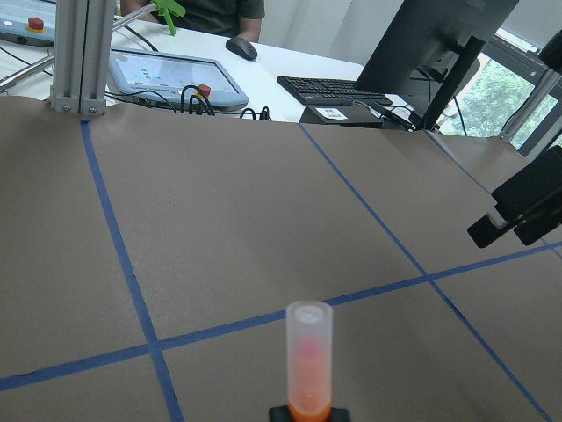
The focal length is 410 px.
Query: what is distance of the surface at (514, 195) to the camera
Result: 31.7 cm
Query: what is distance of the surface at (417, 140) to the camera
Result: 99.0 cm
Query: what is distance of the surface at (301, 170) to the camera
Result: 68.3 cm
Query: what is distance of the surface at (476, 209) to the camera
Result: 82.0 cm
